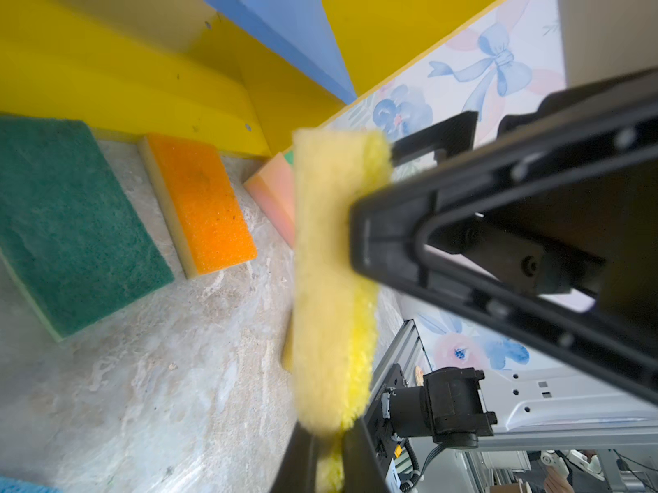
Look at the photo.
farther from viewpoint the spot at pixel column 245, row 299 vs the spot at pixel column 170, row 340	The spot at pixel column 245, row 299.
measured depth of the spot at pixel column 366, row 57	12.2 inches.
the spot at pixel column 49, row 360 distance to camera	5.8 inches.
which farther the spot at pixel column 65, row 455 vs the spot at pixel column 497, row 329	The spot at pixel column 65, row 455.
